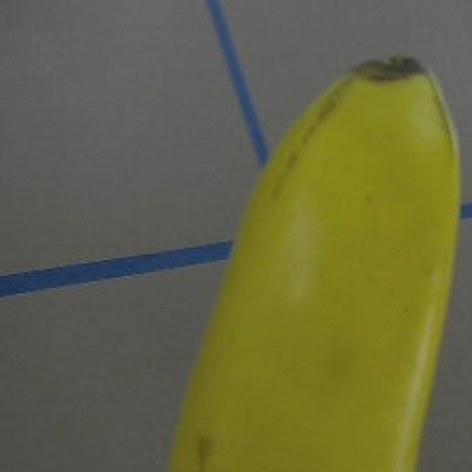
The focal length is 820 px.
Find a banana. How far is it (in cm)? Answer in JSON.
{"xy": [294, 460], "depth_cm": 12.1}
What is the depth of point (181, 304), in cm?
44.7
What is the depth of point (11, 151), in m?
0.426
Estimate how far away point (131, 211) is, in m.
0.451
